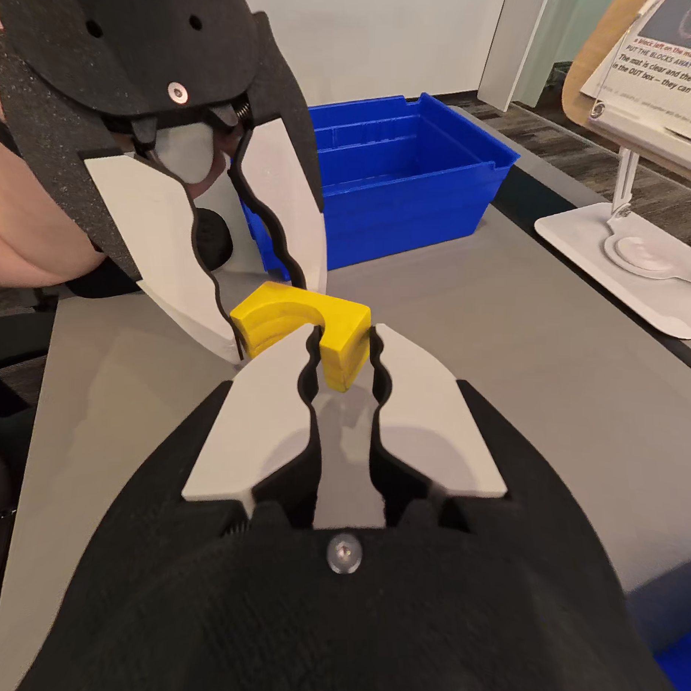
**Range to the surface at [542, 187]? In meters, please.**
0.479 m

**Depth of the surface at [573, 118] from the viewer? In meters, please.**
0.326 m

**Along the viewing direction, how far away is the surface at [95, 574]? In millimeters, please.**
52 mm

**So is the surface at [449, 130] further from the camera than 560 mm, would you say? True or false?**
False

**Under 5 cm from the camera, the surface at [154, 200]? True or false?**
False

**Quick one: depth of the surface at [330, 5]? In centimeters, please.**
207.3 cm

